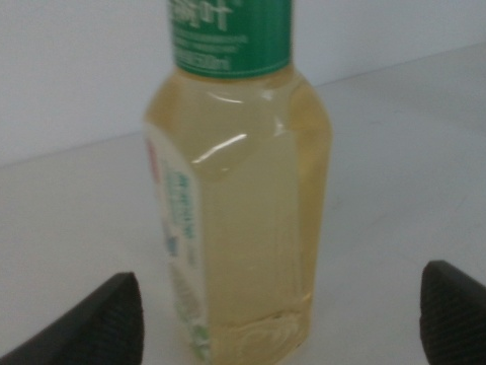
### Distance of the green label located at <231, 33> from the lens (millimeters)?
196 millimeters or so.

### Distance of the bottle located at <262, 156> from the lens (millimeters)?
196 millimeters or so.

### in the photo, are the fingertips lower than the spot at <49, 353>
No.

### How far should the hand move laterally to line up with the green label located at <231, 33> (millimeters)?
Should be 20 millimeters to the left.

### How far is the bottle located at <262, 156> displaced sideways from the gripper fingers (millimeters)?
Should be 7 millimeters to the left.

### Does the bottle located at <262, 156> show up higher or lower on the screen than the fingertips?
The bottle located at <262, 156> is higher in the camera image.

